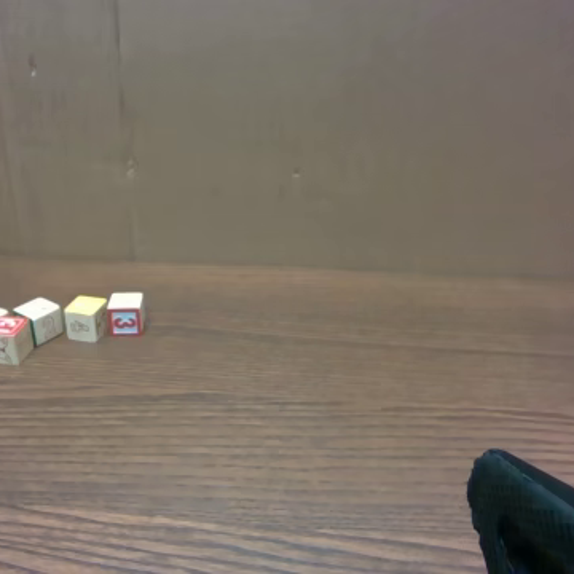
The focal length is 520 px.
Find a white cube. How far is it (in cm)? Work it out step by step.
Position in the image: (42, 310)
Edges: (32, 299), (51, 338)
Size in pixels = √((51 - 32)² + (338 - 299)²) = 43 px
Actual size ≈ 4.0 cm
Depth = focal length × actual size / size in pixels = 520 × 4.0 / 43 = 48.4 cm
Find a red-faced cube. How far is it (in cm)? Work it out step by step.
Position in the image: (126, 311)
Edges: (125, 294), (125, 335)
Size in pixels = 335 - 294 = 41 px
Actual size ≈ 3.9 cm
Depth = focal length × actual size / size in pixels = 520 × 3.9 / 41 = 49.5 cm
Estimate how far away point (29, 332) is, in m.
0.453
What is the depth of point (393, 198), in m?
0.578
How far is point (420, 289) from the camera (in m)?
0.573
